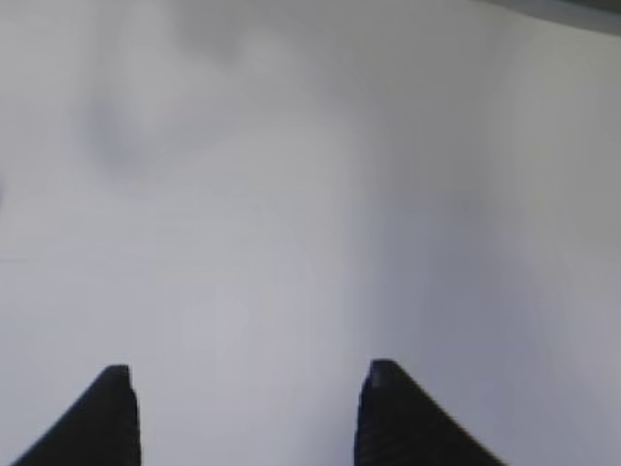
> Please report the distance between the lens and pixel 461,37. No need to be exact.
Its depth is about 26 centimetres.
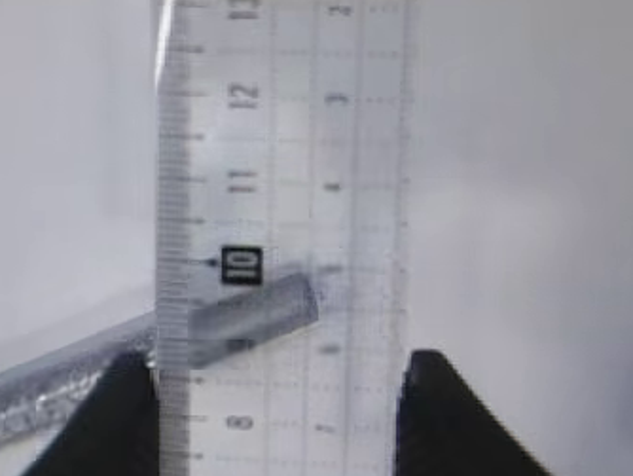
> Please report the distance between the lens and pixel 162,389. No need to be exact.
Its depth is about 11 centimetres.
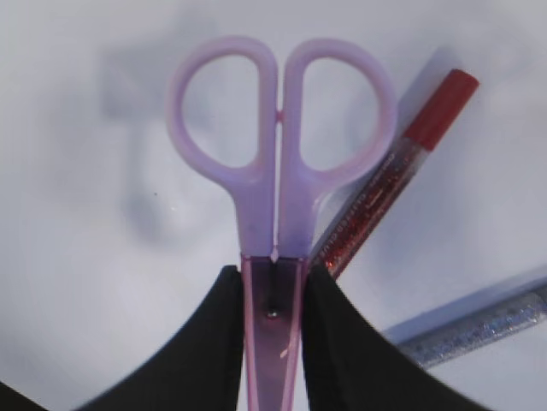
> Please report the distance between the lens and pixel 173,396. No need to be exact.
Its depth is about 6 centimetres.
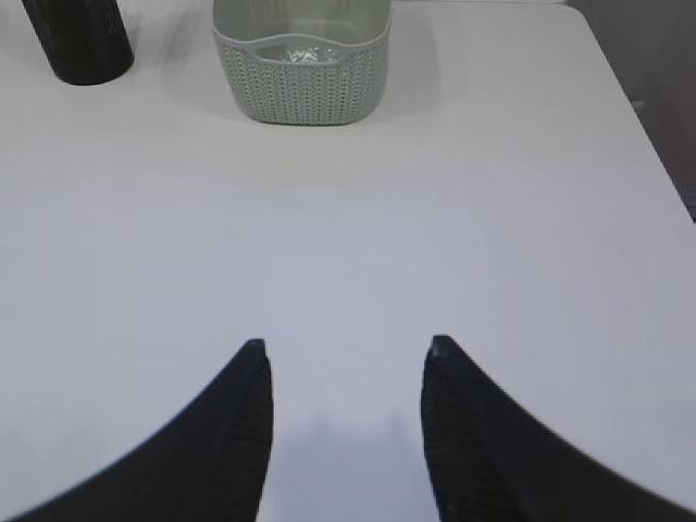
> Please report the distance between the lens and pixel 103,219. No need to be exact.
Its depth is about 42 centimetres.
